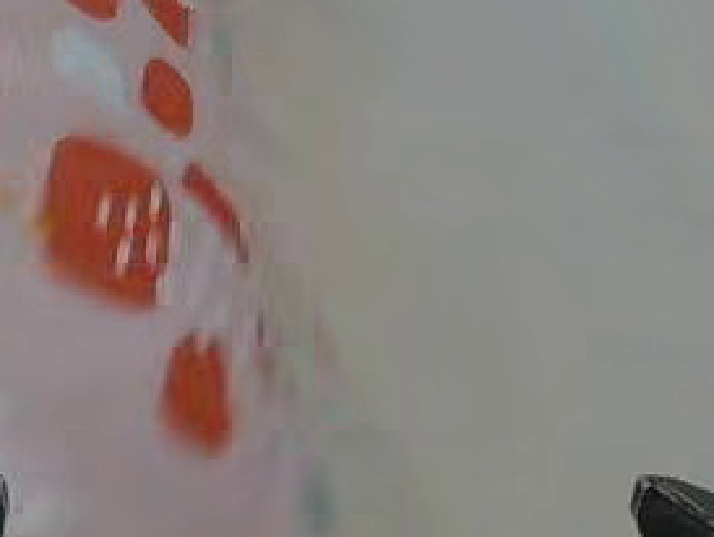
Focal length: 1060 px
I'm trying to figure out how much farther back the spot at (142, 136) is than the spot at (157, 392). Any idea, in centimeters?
Roughly 4.5 cm farther from the camera.
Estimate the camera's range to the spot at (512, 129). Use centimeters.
Its depth is about 42.2 cm.
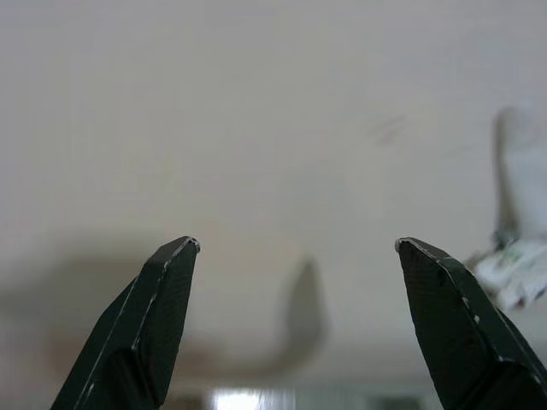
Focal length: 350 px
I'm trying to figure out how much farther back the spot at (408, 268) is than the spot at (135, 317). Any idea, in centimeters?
Roughly 3.3 cm farther from the camera.
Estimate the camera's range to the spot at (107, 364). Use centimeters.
Its depth is about 6.3 cm.
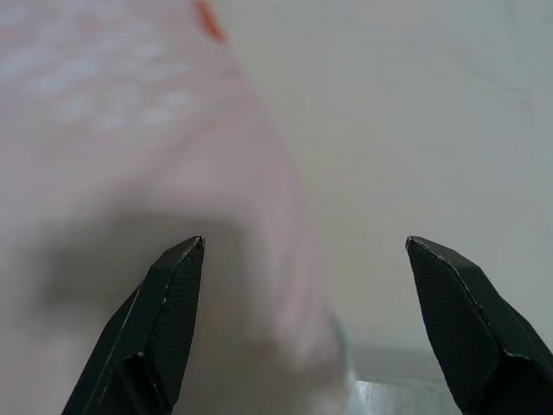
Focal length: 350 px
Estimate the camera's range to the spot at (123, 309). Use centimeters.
Its depth is about 7.8 cm.
